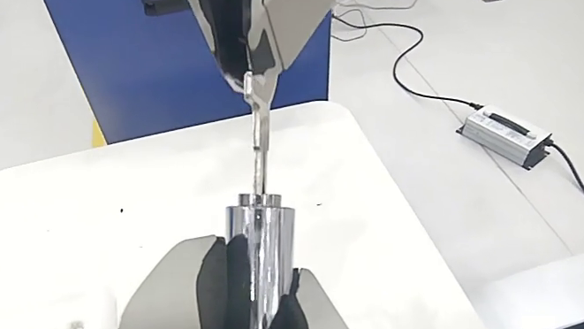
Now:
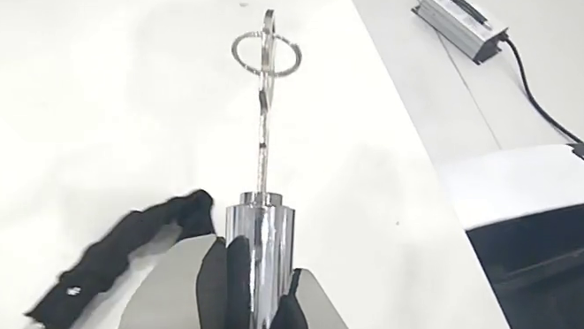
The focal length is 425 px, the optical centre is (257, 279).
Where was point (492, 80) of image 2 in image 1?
[545, 183]
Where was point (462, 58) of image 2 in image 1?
[512, 167]
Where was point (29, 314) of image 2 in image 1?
out of view
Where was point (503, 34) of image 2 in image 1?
[547, 140]
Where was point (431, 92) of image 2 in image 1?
[487, 201]
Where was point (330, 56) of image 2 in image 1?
[389, 235]
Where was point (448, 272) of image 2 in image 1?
out of view
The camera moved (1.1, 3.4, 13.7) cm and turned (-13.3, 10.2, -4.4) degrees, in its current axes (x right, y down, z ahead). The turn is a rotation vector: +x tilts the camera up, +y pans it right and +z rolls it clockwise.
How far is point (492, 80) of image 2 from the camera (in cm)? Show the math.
Match in image 1: (545, 183)
Lens distortion: too large to triangulate
Depth ~ 126.8 cm
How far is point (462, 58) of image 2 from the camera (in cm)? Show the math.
Match in image 1: (512, 167)
Lens distortion: too large to triangulate
Depth ~ 129.4 cm
